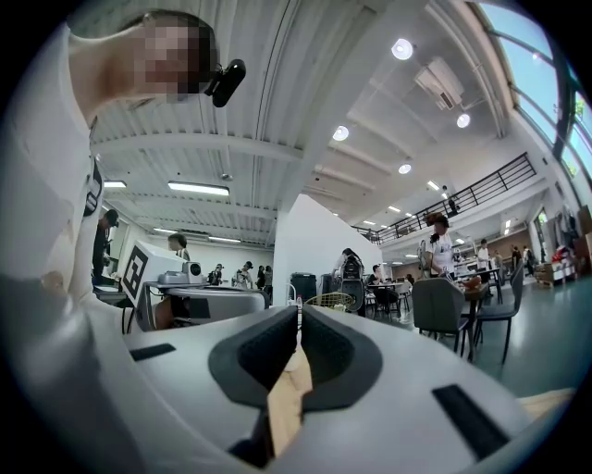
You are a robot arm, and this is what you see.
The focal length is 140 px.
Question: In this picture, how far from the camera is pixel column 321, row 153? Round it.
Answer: It's about 5 feet away.

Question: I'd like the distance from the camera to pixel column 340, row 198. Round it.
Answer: About 23 feet.

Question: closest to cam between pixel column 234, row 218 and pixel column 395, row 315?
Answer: Closer: pixel column 395, row 315

